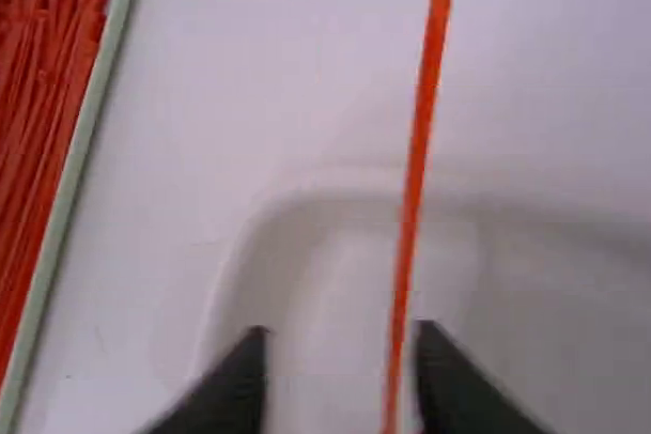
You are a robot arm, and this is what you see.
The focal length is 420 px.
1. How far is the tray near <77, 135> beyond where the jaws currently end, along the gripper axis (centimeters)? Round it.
Moving straight along its axis, the tool tip reaches the level of the tray near <77, 135> after 18 cm.
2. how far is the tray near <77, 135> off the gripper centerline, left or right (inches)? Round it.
Measured left/right from the fingertips, the tray near <77, 135> sits 6 in to the left.
